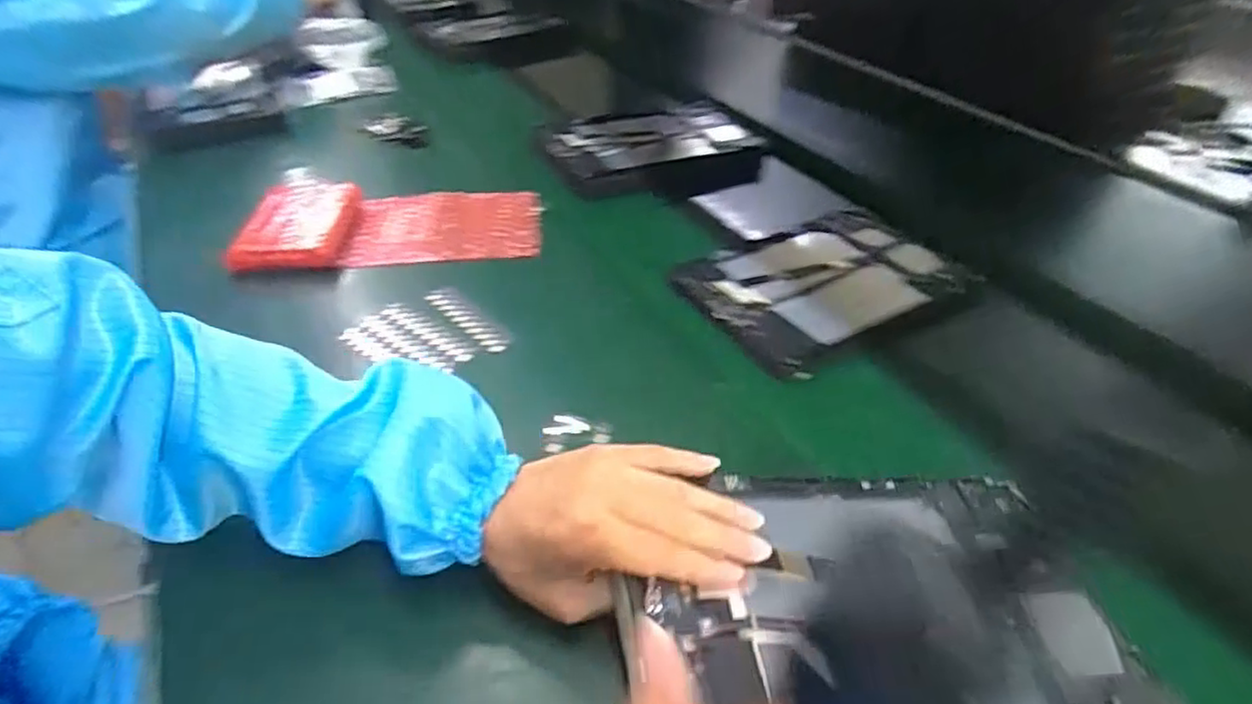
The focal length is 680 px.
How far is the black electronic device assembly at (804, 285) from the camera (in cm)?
60.6
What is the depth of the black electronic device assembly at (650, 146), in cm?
83.9
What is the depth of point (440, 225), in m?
0.68
